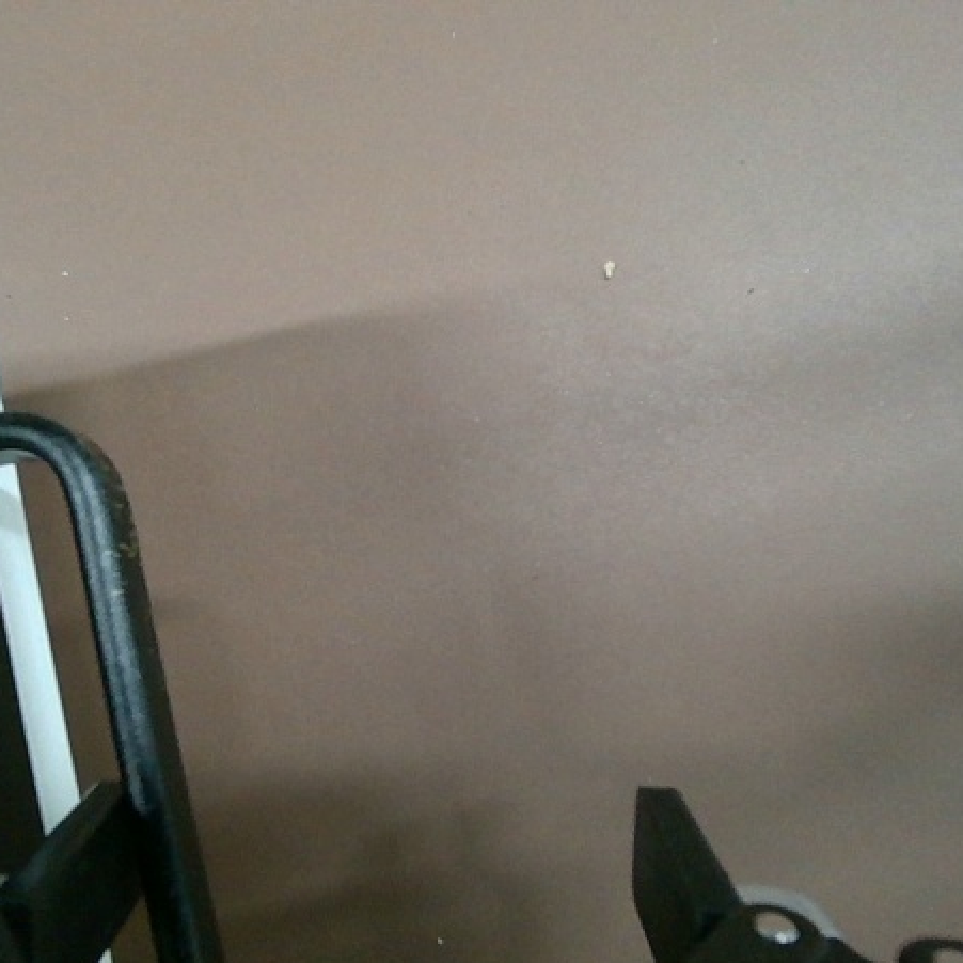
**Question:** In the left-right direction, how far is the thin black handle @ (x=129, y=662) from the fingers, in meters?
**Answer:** 0.044 m left

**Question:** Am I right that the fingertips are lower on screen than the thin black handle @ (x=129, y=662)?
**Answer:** yes

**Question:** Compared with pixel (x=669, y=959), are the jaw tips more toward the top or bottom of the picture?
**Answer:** top

